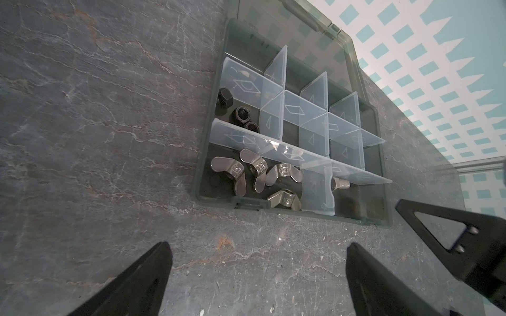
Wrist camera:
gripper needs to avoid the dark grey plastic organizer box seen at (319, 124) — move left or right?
left
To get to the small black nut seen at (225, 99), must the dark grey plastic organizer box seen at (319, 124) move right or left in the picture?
left
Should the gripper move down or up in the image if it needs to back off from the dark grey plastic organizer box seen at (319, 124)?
down
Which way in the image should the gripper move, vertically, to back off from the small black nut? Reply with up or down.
down
